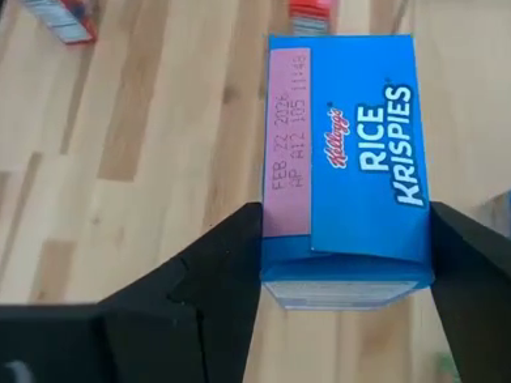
How far must the fingertips go to be at the blue cereal box at x=345, y=260 in inches? Digits only. Answer: 0.6
